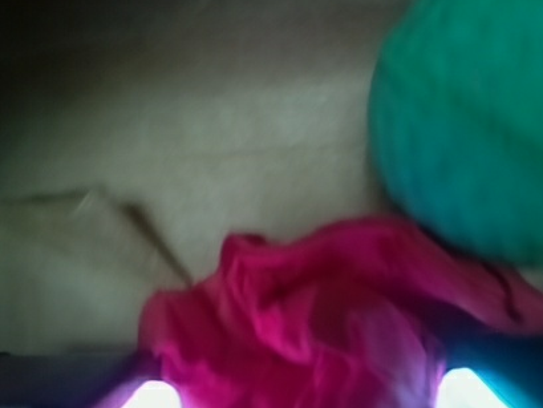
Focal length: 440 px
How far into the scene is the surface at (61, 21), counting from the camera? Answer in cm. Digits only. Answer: 6.7
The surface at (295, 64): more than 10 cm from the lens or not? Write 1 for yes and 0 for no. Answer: 0
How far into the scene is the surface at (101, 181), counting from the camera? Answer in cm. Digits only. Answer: 6.7
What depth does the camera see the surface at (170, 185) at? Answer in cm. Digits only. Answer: 6.6
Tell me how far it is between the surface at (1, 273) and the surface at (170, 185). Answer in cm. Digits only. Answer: 3.2
